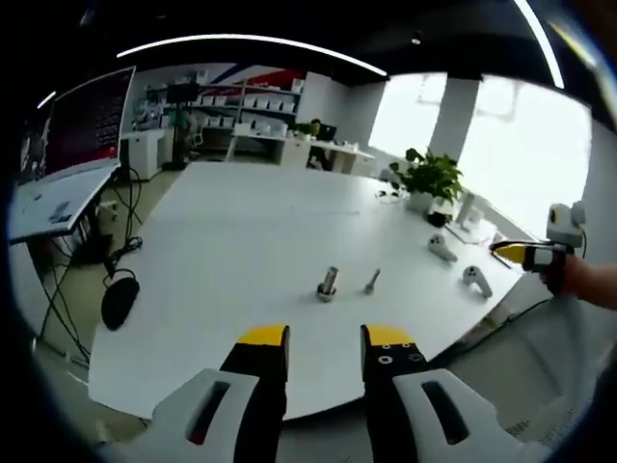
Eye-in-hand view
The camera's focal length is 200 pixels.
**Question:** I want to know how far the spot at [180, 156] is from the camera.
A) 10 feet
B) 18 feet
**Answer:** A

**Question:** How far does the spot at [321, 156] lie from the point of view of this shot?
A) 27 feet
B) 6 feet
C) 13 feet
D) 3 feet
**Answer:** C

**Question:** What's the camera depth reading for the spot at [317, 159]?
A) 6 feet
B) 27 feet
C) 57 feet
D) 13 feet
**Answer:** D

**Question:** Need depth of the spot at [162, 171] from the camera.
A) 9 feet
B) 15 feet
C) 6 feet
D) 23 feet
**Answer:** A

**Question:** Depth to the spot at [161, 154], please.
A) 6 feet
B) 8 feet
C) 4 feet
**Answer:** B

